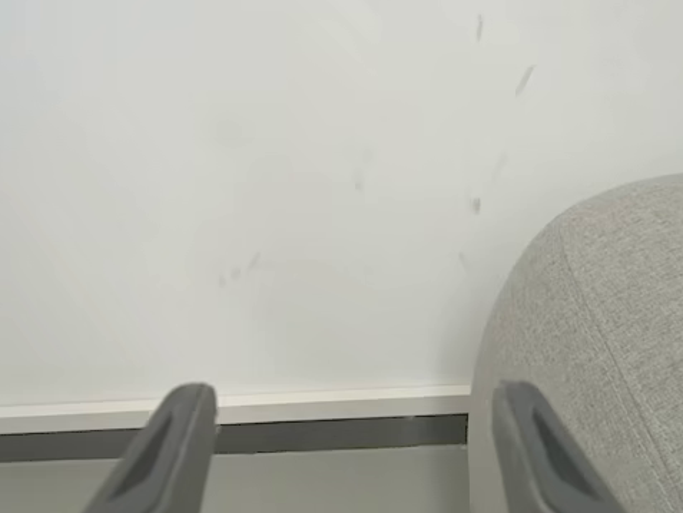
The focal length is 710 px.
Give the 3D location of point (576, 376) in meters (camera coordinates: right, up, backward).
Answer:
(0.100, -0.050, -0.284)

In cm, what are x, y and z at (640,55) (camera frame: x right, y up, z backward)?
(20.3, 13.5, -48.6)

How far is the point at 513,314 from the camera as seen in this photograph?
1.231 feet

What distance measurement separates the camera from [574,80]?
496 mm

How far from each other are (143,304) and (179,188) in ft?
0.37

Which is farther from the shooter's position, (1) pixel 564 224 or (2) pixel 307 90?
(2) pixel 307 90

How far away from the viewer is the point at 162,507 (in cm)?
8.7

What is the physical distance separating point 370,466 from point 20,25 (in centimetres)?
44.8

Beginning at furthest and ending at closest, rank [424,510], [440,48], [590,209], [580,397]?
1. [424,510]
2. [440,48]
3. [590,209]
4. [580,397]

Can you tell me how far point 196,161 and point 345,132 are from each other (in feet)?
0.37

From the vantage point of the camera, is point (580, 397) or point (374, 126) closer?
point (580, 397)

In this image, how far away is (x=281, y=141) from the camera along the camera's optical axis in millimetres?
528

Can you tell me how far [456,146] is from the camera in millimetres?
522

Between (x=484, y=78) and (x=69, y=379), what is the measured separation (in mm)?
442

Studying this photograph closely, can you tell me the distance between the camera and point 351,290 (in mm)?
581

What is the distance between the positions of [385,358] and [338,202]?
151mm

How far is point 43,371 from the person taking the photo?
634mm

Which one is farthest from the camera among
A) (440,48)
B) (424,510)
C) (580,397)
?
(424,510)

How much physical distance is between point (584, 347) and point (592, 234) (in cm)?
7.7

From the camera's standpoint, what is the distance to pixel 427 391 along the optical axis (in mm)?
621

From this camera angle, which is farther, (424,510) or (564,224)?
(424,510)

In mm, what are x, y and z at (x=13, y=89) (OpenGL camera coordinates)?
(-228, 114, -521)

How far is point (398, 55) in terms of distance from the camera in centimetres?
49.6
